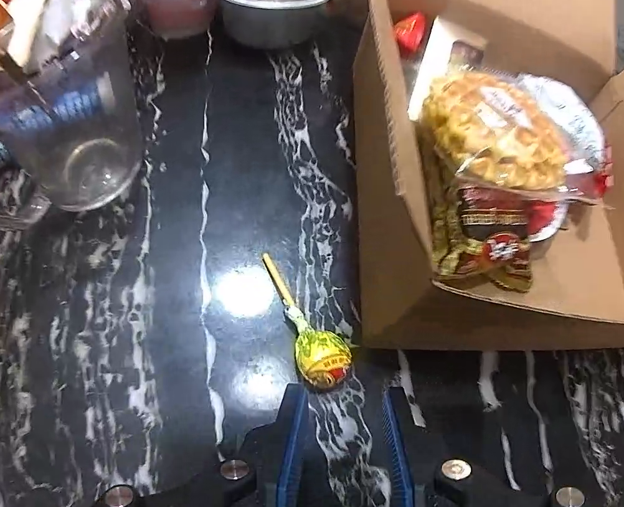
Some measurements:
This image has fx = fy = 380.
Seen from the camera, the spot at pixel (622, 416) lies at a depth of 191 millimeters.
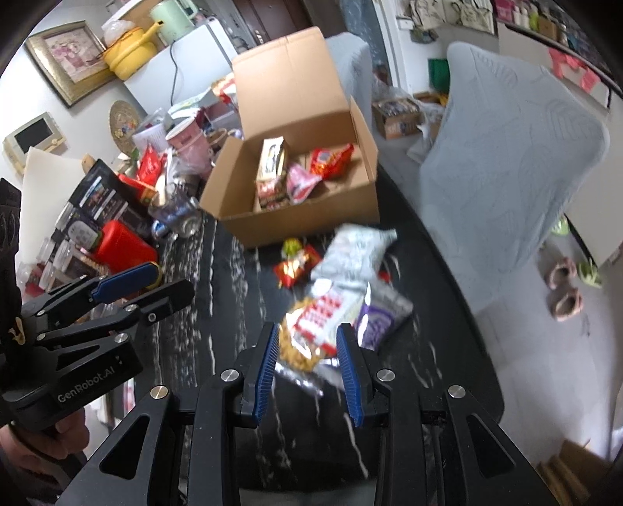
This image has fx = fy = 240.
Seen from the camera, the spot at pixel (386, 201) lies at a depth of 367 millimeters.
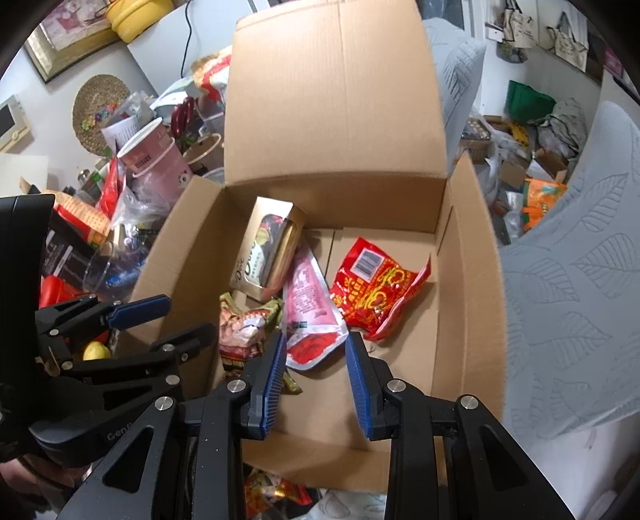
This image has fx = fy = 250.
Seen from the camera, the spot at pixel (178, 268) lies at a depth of 204 millimeters.
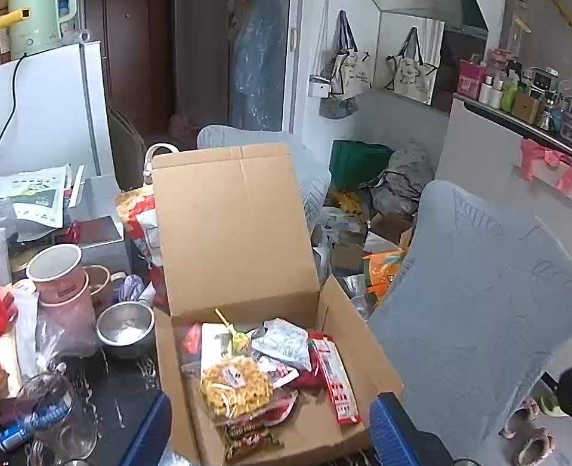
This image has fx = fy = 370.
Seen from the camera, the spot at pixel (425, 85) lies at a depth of 2305 millimeters.
